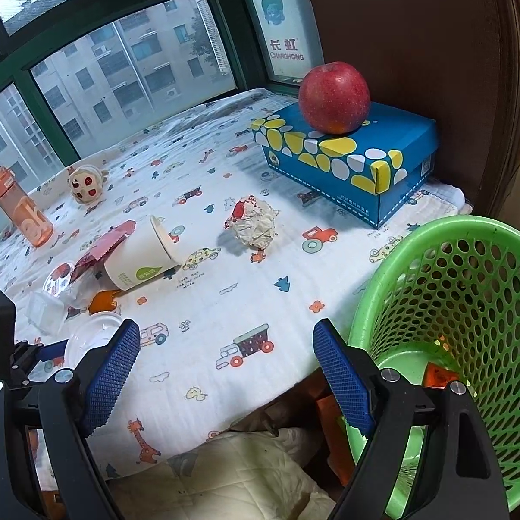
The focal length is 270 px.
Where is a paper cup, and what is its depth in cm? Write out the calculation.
Location: (147, 254)
Opposite edges: (129, 236), (150, 278)
Apparent span = √((150 - 129)² + (278 - 236)²) = 47 px
Real span ≈ 5.7 cm
Depth = focal length × real span / apparent span = 270 × 5.7 / 47 = 32.7 cm
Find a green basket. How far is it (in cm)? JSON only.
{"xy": [439, 312], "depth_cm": 25.5}
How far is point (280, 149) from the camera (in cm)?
33.4
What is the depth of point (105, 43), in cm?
51.4
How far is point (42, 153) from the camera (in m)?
0.626
